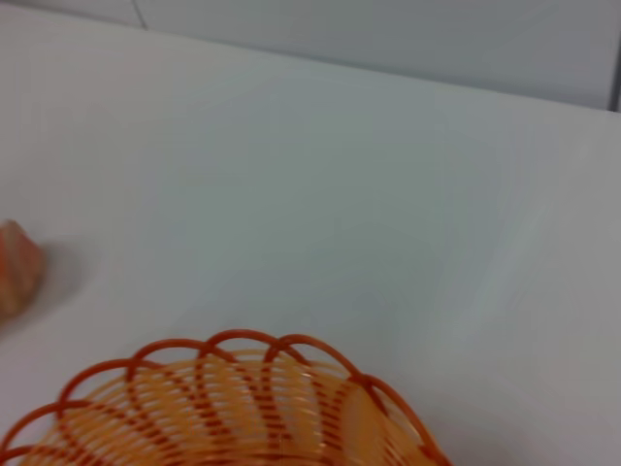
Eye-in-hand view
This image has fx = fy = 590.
Which is the closer of the two, pixel [106, 112] or pixel [462, 189]?
pixel [462, 189]

In this picture, how far from the camera is pixel [178, 122] (cm)? Just the number.
44.0

From the viewpoint of this shot, is pixel [557, 416] under 10 cm away? Return a boolean.
false

Determine whether pixel [19, 290] is located at a distance greater than 20 cm from the camera. Return a boolean.
true

